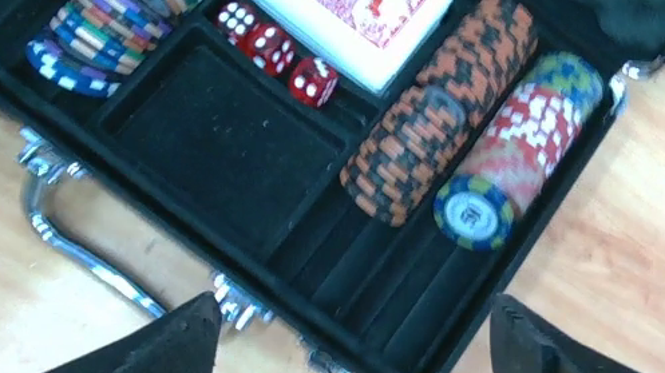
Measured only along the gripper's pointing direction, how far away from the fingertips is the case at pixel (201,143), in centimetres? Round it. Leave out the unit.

14

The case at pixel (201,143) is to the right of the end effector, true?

nope

